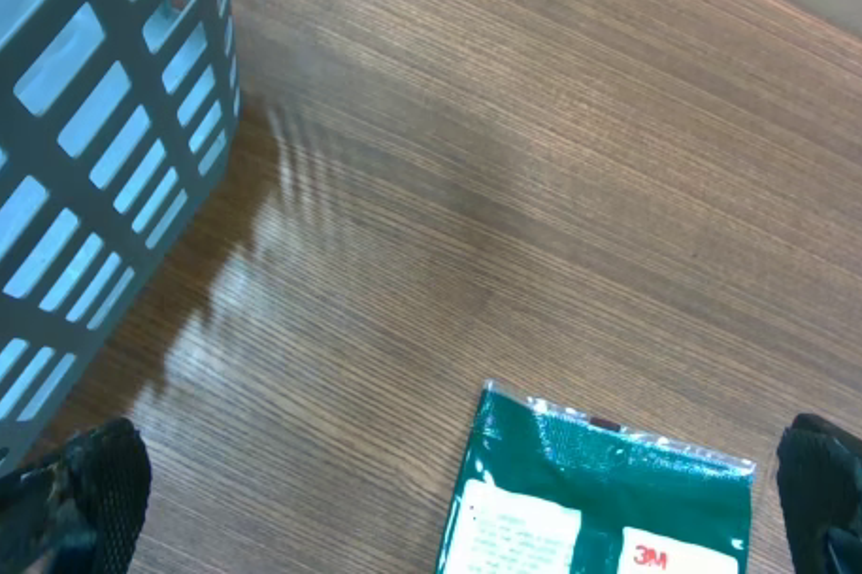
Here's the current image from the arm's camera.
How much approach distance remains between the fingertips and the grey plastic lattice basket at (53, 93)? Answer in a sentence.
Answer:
The grey plastic lattice basket at (53, 93) lies ahead of the gripper tips, along the gripper axis, by 75 millimetres.
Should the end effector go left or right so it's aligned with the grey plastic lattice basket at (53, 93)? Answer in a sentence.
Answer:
Compared with the jaws, the grey plastic lattice basket at (53, 93) is off to the left.
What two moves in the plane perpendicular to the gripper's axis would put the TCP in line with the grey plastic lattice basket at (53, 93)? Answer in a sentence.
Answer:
The alignment correction needed for the grey plastic lattice basket at (53, 93) in gripper coordinates is 99 millimetres left and 39 millimetres up.
